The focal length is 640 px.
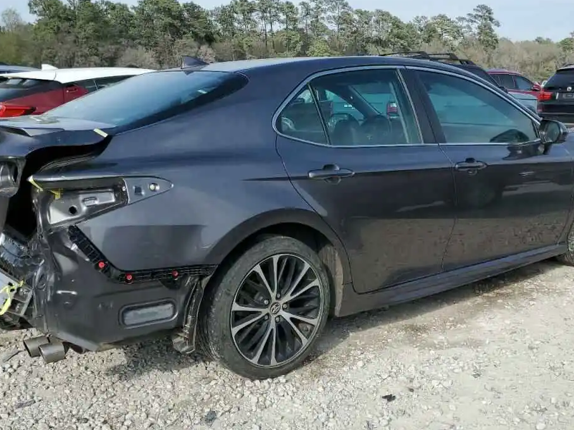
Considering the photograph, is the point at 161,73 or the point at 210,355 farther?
the point at 161,73

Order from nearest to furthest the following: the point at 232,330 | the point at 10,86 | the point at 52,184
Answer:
1. the point at 52,184
2. the point at 232,330
3. the point at 10,86

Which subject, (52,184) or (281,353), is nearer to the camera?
(52,184)

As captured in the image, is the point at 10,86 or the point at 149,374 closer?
the point at 149,374

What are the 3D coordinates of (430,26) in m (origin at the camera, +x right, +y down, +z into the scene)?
(10.51, -13.81, 46.53)

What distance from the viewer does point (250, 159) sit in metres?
3.09

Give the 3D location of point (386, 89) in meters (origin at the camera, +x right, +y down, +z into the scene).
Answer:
(0.60, -0.75, 3.83)

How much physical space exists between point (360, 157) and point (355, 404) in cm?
129

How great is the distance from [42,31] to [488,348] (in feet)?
157

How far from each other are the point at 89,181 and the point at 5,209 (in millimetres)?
455

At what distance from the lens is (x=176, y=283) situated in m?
2.88

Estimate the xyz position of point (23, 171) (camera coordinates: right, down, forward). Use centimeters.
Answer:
(-110, -18, 269)

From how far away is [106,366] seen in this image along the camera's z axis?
11.5 ft

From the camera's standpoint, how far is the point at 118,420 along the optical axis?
3014 mm

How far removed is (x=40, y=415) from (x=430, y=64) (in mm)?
2995

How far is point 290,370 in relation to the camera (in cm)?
342

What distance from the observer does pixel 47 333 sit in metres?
2.82

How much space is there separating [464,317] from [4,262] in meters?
2.78

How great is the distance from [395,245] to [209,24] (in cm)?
4659

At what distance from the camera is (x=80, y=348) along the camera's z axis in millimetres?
2847

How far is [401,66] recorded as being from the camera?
12.8 feet

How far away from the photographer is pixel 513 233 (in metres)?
4.34

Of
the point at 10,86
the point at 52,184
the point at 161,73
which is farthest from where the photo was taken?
the point at 10,86
